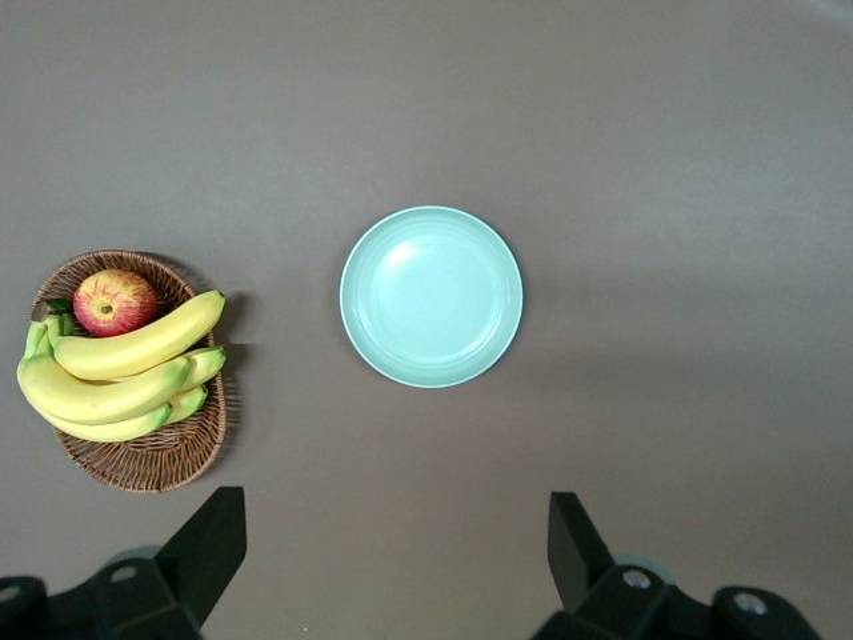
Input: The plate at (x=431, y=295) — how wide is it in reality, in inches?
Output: approximately 7.9 in
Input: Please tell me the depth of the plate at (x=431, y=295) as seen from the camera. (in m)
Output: approximately 0.581 m
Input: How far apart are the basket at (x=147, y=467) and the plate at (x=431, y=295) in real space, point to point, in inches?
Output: approximately 15.5 in
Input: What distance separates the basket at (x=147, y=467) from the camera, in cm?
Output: approximately 61.0 cm
